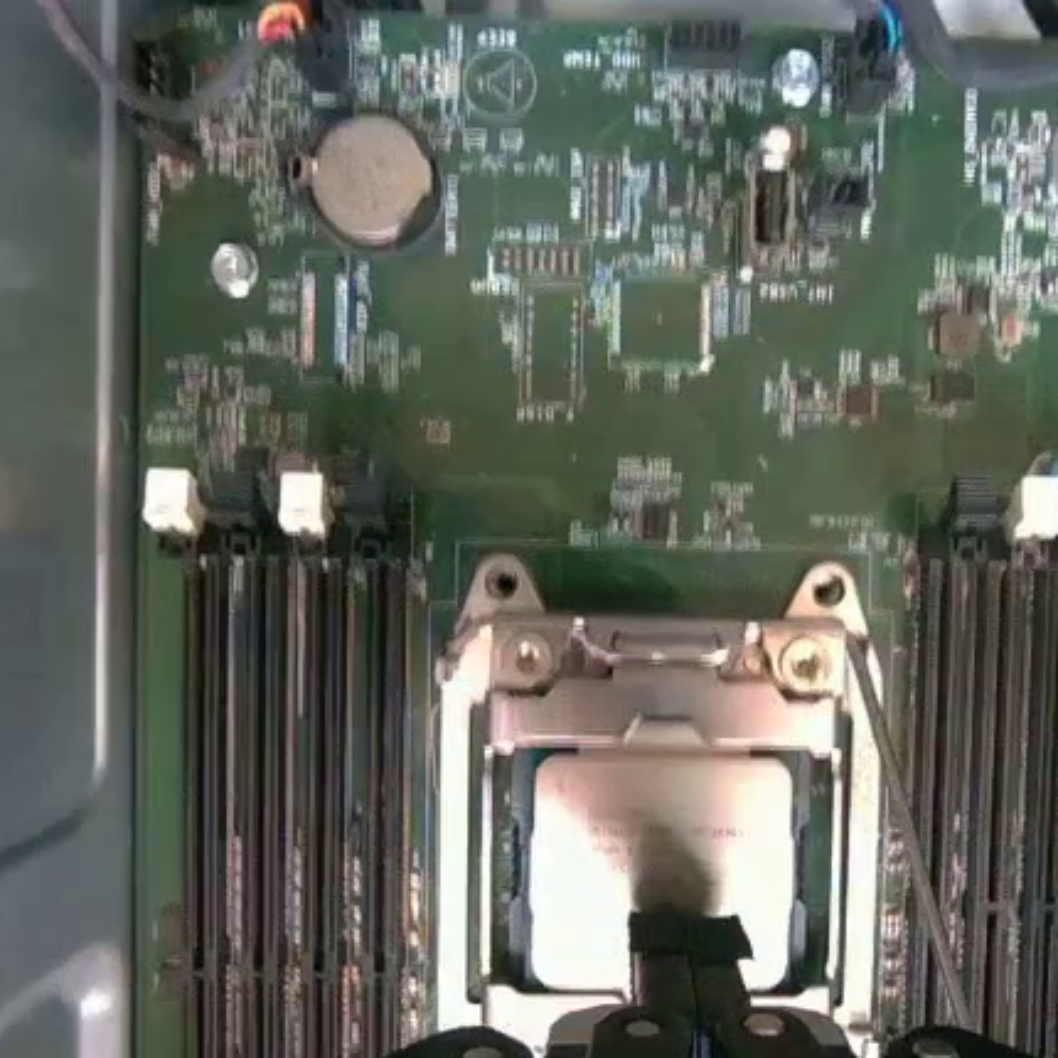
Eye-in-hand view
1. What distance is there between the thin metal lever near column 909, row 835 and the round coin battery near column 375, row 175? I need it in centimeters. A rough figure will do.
15 cm.
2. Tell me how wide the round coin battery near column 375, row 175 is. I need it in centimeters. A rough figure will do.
2 cm.
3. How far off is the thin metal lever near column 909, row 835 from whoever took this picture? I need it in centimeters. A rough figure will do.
17 cm.
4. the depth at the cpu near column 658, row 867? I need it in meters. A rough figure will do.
0.16 m.
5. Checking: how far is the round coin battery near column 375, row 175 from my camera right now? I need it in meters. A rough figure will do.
0.16 m.
